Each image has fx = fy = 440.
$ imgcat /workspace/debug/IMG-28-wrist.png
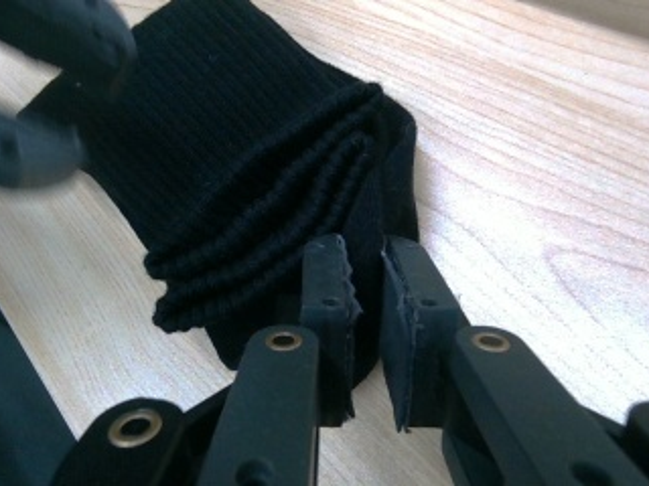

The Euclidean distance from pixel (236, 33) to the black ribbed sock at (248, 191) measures 50 mm.
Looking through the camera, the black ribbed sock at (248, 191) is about 119 mm away.
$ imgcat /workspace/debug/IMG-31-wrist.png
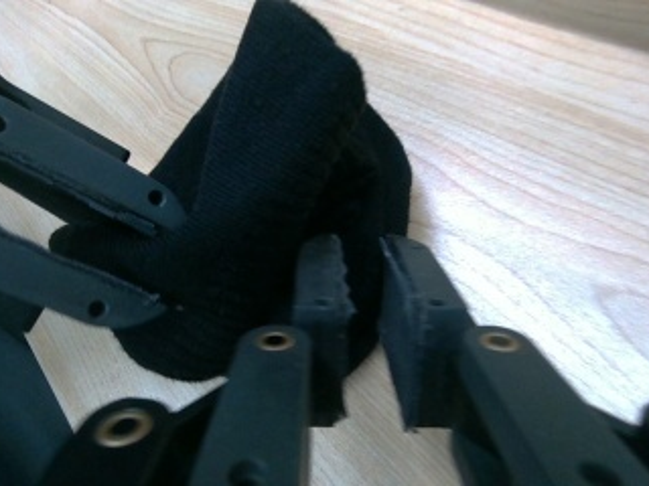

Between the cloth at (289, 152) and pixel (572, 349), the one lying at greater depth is pixel (572, 349).
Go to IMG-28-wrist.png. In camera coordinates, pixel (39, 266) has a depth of 172 mm.
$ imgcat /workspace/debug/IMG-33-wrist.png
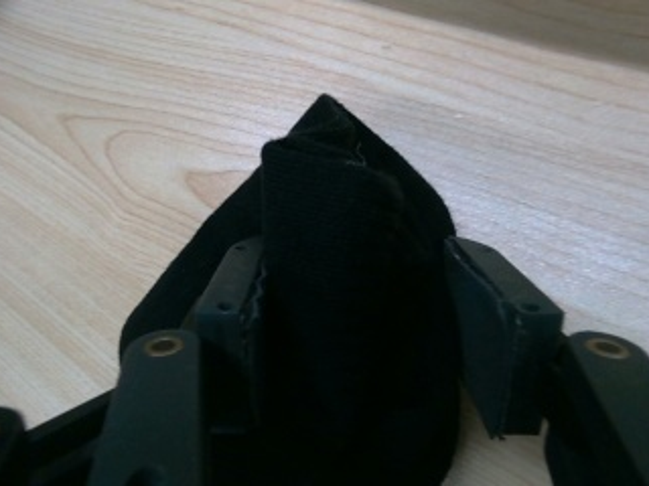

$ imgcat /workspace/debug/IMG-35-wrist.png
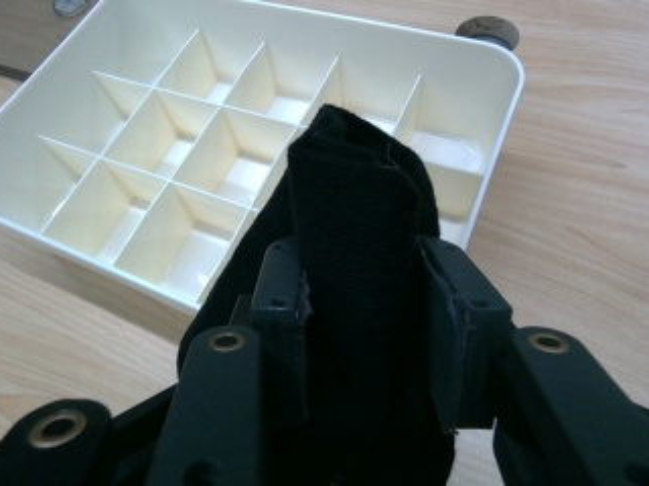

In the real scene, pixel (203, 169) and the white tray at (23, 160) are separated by 124 mm, point to point.
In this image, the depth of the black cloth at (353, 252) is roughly 85 mm.
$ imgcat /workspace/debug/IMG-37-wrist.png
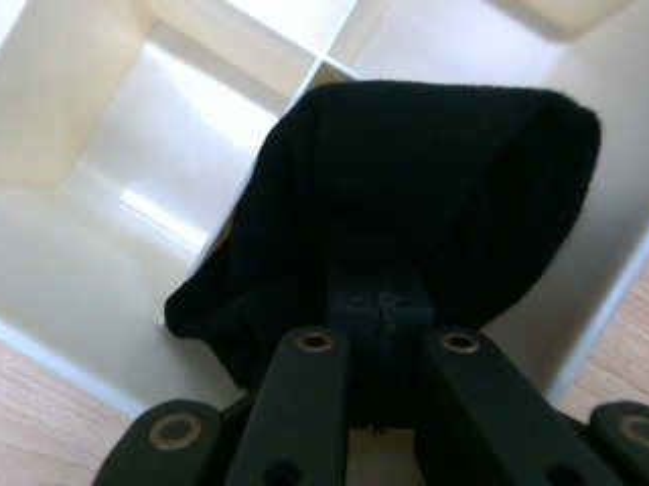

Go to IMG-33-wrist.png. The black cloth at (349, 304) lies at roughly 84 mm from the camera.
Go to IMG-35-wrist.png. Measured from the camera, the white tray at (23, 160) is 294 mm away.
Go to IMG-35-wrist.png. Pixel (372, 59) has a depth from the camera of 282 mm.
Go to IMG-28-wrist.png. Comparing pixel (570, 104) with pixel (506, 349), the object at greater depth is pixel (570, 104).
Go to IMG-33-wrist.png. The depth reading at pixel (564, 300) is 106 mm.
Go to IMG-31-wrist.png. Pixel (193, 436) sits 54 mm from the camera.
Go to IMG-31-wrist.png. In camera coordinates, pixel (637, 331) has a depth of 100 mm.
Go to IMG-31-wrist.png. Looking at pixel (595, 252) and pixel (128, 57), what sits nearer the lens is pixel (595, 252).
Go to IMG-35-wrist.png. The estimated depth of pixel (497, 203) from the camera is 284 mm.
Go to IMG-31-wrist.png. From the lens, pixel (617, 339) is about 101 mm away.
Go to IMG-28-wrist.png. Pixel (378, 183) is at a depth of 99 mm.
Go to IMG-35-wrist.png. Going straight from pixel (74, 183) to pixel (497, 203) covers 306 mm.
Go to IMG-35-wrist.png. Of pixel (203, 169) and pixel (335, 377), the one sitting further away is pixel (203, 169).
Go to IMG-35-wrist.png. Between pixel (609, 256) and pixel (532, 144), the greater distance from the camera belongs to pixel (532, 144).
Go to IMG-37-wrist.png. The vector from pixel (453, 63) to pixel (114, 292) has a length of 114 mm.
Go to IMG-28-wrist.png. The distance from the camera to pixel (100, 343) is 151 mm.
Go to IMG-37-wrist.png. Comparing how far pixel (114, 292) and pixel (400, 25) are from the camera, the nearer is pixel (114, 292).
